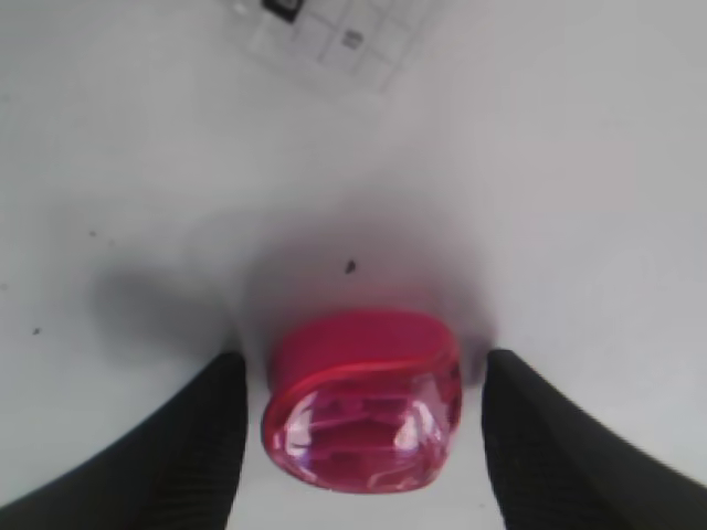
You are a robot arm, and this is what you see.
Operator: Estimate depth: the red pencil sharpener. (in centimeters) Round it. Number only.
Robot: 10
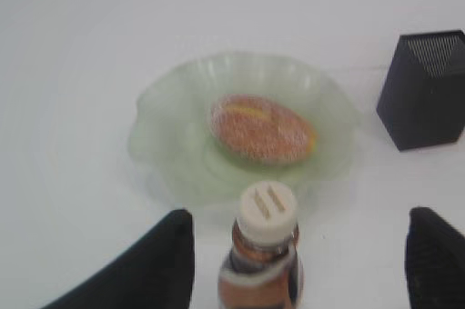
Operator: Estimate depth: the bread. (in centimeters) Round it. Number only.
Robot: 42
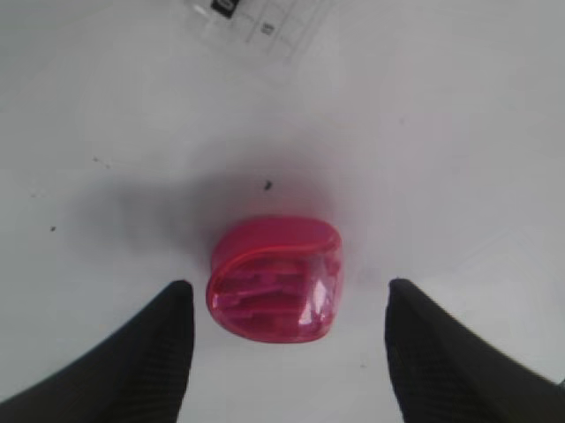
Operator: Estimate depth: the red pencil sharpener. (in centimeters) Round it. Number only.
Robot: 12
